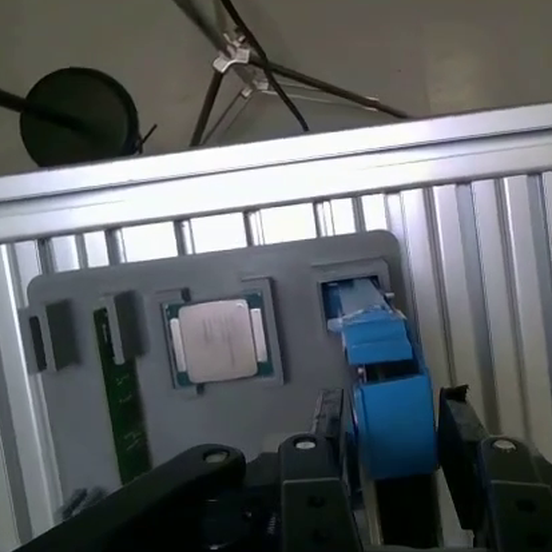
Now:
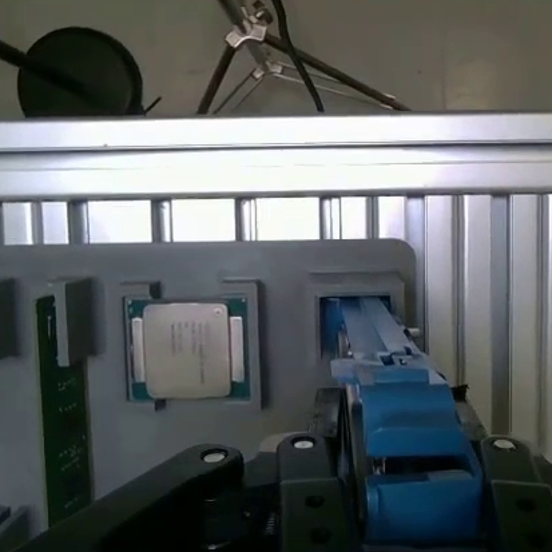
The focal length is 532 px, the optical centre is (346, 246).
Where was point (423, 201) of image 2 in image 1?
[399, 195]
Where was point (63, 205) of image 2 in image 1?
[101, 233]
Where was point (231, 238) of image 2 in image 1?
[243, 245]
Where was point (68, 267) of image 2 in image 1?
[112, 284]
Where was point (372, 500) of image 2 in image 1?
[362, 398]
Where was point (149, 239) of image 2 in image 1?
[175, 254]
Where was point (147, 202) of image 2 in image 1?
[170, 223]
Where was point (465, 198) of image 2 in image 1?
[434, 189]
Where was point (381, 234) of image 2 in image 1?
[368, 227]
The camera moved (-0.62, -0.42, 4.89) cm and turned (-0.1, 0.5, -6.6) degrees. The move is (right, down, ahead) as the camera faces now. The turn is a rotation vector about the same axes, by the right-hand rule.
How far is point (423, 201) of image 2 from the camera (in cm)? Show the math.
In image 1: (399, 195)
Lens distortion: small
Corrected for the turn = (399, 195) rotated by (0.1, -0.5, 6.6) degrees = (400, 200)
Disparity in x = 400 − 423 = -23 px
Pixels from centre = 400 − 346 = 54 px
Depth = (focal length × move right − pixels from centre × move ahead) / disparity = (532 × (-0.62) − 54 × 4.89) / (-23) = (-329.84 − 264.06) / (-23) = -593.9 / (-23) = 25.8 cm
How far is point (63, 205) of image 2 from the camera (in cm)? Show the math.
In image 1: (101, 233)
Lens distortion: small
Corrected for the turn = (101, 233) rotated by (0.1, -0.5, 6.6) degrees = (99, 204)
Disparity in x = 99 − 63 = 36 px
Pixels from centre = 99 − 346 = -247 px
Depth = (focal length × move right − pixels from centre × move ahead) / disparity = (532 × (-0.62) − (-247) × 4.89) / 36 = (-329.84 − (-1207.83)) / 36 = 877.99 / 36 = 24.4 cm
